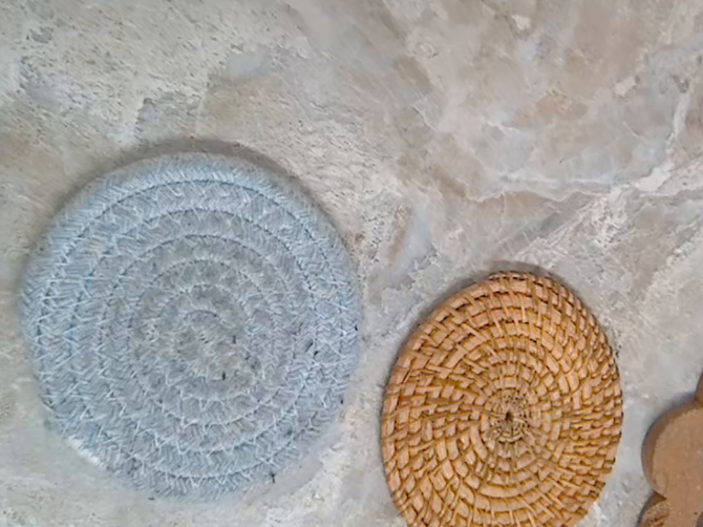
**Question:** Estimate the width of the round crochet coaster at pixel [188, 281]: is it below 6 centimeters? Answer yes or no.
**Answer:** No

**Question:** Looking through the camera, how would the round rattan coaster at pixel [503, 417] have to move, left/right, up/down and forward/back, to end up at the round crochet coaster at pixel [188, 281]? (Unit: centimetres)
**Answer:** Left: 11 centimeters / up: 5 centimeters / back: 5 centimeters

